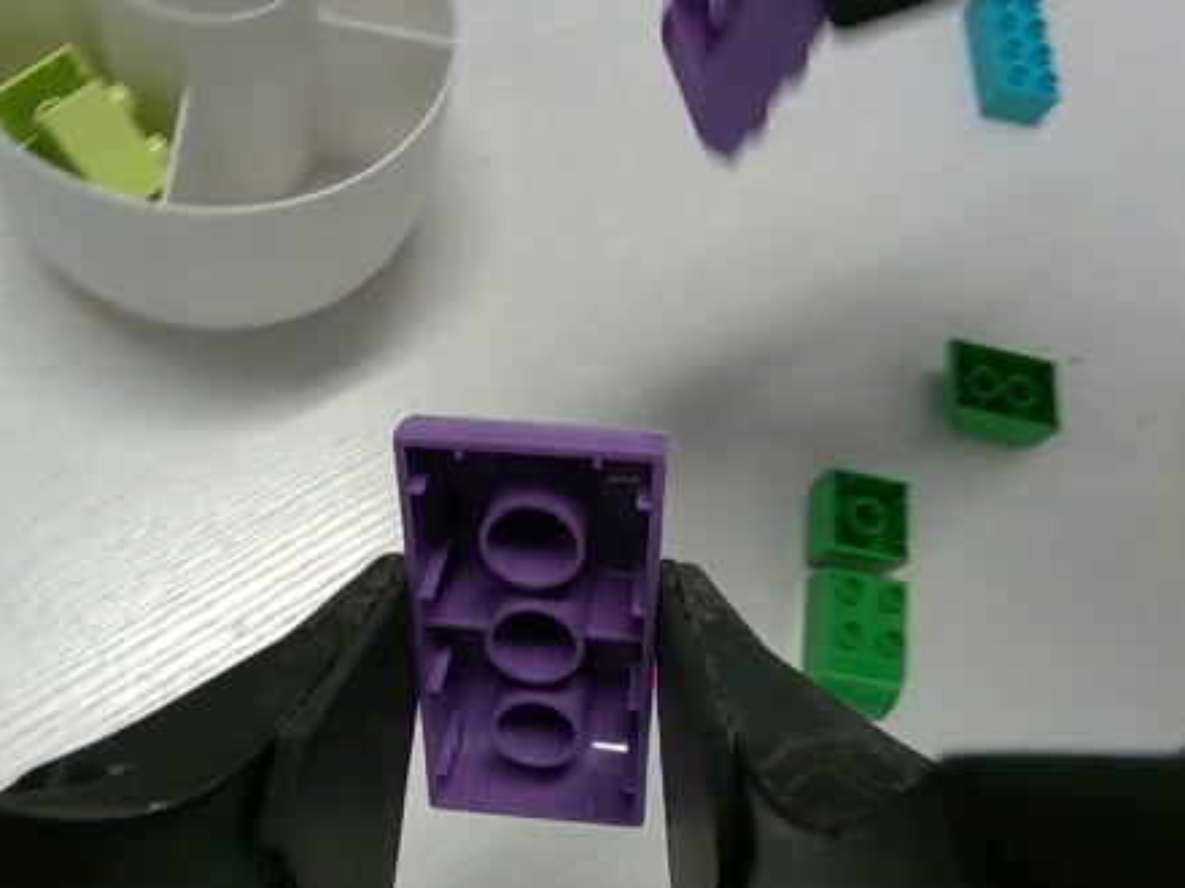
Moving straight at a fixed speed, which of the bright green lego located at column 1003, row 396 or the purple brick located at column 534, row 520 would take the camera fewer seconds to touch?
The purple brick.
Would the claim 'the bright green lego located at column 1003, row 396 sits to the left of the purple brick located at column 534, row 520 from the camera's view' be a mistake?
Yes.
If a pan meant to centre the bright green lego located at column 1003, row 396 went the wrong way, which edge of the view would the bright green lego located at column 1003, row 396 drift toward, left or right?
Right.
If a grayscale depth render shows close things white and distant things black, which would be whiter, the purple brick located at column 534, row 520 or the bright green lego located at column 1003, row 396?
The purple brick.
